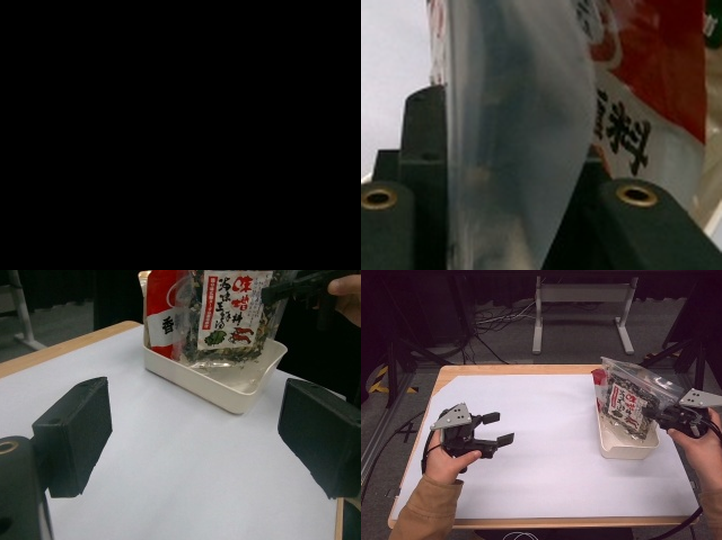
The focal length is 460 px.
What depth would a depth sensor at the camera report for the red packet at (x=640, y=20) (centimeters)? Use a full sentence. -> The red packet at (x=640, y=20) lies at roughly 10.0 centimetres from the camera.
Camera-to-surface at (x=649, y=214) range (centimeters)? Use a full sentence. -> The range from the camera to the surface at (x=649, y=214) is 7.5 centimetres.
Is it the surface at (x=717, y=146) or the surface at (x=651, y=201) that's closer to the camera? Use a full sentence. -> Comparing the surface at (x=717, y=146) with the surface at (x=651, y=201), the nearer to the camera is the surface at (x=651, y=201).
